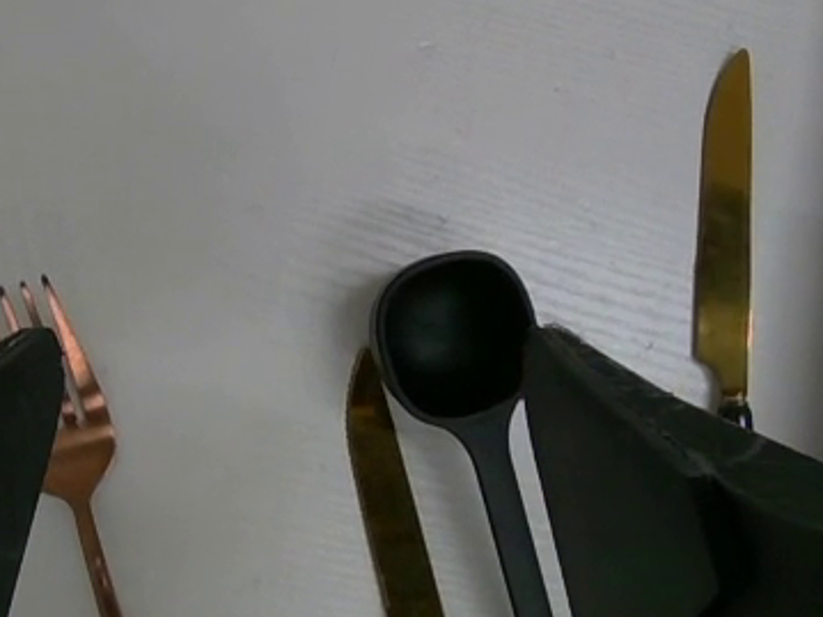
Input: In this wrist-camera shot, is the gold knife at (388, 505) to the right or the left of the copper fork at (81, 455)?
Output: right
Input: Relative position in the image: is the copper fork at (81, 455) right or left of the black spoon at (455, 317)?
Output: left
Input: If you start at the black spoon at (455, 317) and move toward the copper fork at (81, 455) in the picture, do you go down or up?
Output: down
